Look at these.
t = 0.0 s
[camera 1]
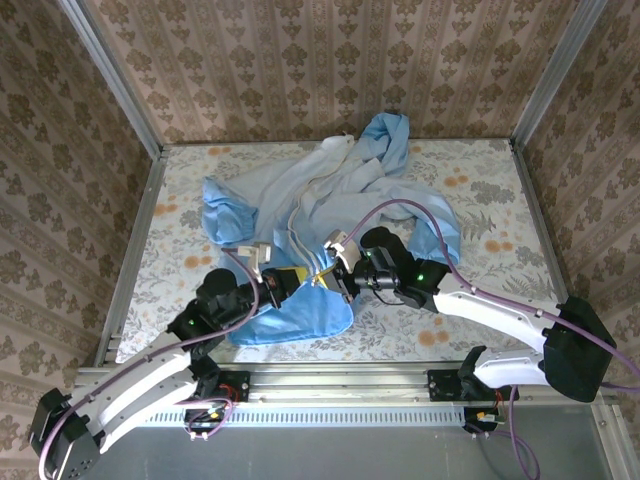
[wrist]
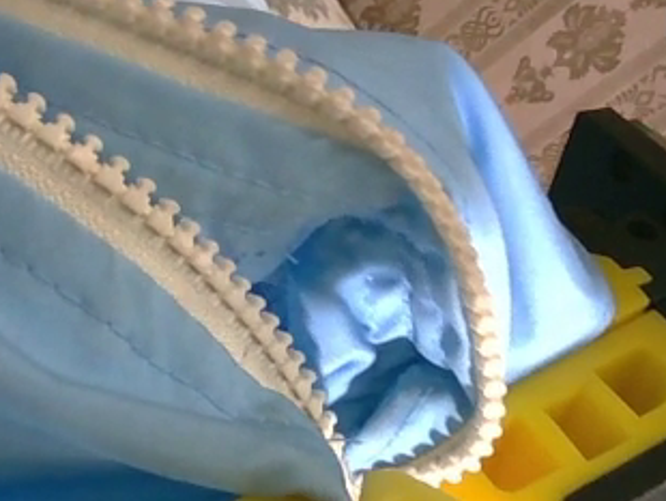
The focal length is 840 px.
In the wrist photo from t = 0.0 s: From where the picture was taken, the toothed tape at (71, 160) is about 77 millimeters away.
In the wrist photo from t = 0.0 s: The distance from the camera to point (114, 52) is 83 millimeters.
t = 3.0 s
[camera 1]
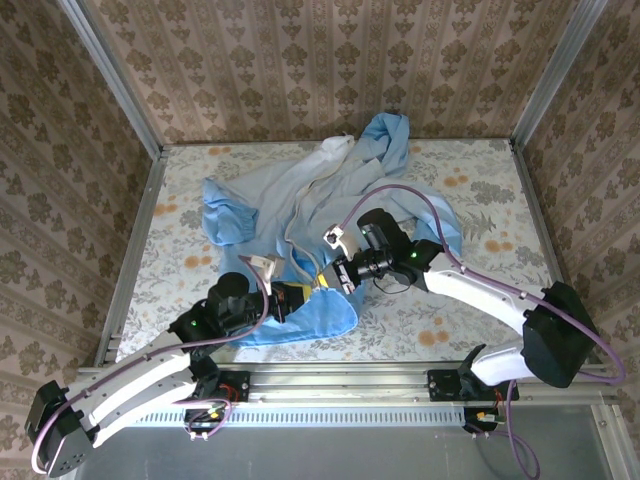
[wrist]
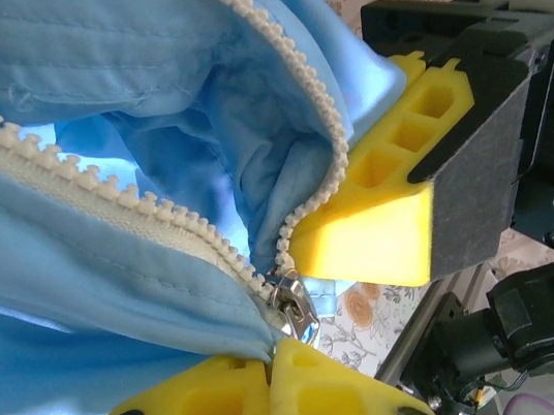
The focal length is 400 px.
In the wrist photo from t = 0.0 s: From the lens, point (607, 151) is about 166 millimeters away.
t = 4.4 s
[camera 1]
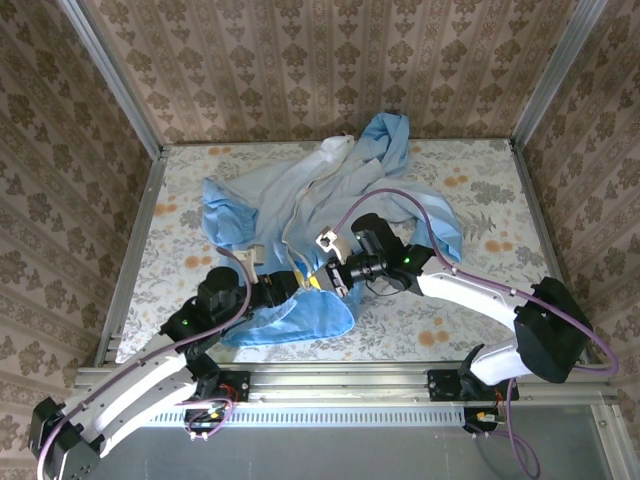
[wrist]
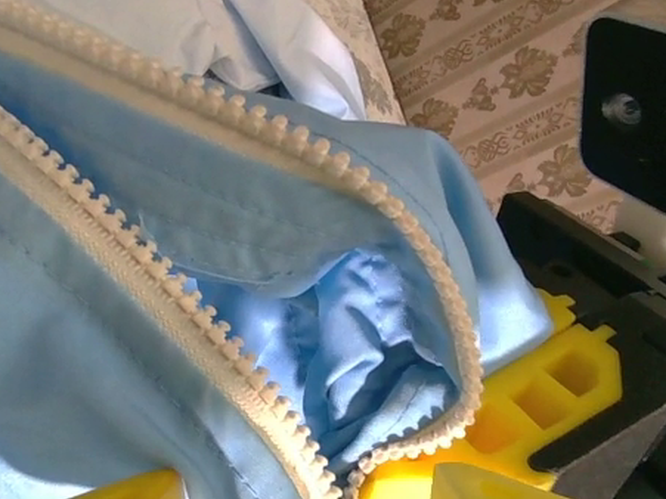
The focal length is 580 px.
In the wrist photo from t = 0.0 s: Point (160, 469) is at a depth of 83 millimeters.
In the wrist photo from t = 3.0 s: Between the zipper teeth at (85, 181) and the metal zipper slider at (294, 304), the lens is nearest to the zipper teeth.
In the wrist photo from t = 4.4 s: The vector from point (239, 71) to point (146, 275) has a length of 362 millimeters.
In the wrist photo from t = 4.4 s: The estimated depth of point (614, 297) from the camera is 147 millimeters.
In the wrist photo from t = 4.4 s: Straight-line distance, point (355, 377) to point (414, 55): 806 millimeters.
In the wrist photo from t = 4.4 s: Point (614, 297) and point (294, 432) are 100 millimeters apart.
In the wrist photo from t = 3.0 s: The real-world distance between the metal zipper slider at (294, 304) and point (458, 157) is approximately 50 millimeters.
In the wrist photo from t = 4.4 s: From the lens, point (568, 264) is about 154 millimeters away.
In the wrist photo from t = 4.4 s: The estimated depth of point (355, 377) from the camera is 110 millimeters.
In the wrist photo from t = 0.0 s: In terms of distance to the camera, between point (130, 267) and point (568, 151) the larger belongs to point (568, 151).
